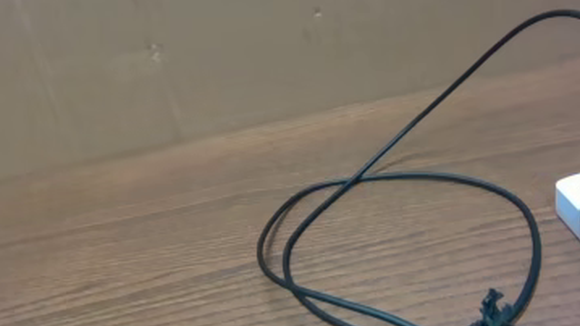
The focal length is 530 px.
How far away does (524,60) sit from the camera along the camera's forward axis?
609 millimetres

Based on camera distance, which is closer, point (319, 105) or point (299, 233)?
point (299, 233)

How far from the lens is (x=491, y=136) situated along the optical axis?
1.643 feet

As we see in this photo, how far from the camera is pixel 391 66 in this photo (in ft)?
2.012

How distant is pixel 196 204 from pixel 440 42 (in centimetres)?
32.3

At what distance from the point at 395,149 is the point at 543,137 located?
12.3 centimetres

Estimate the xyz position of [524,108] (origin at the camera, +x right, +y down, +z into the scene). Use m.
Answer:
(0.220, -0.052, 0.532)

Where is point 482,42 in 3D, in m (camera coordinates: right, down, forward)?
(0.207, -0.132, 0.603)

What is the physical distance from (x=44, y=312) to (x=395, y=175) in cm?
31.9

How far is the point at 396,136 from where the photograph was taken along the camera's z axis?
1.692ft

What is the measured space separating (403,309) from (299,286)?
0.071 metres

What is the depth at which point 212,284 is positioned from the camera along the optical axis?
1.305 feet

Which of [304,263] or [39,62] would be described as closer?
[304,263]

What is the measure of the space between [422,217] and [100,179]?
0.376 m

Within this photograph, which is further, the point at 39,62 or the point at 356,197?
the point at 39,62

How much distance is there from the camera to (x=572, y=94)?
53.7 cm

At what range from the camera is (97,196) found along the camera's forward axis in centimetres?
56.9

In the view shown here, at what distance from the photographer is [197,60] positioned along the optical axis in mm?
604

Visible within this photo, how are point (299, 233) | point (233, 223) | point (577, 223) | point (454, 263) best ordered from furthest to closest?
point (233, 223) > point (299, 233) > point (454, 263) > point (577, 223)

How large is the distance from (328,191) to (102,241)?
218 millimetres

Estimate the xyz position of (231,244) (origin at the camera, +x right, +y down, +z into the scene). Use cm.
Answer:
(-5.0, 6.8, 43.9)

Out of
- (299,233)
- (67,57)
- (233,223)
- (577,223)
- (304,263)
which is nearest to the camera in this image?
(577,223)

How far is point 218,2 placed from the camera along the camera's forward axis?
575mm
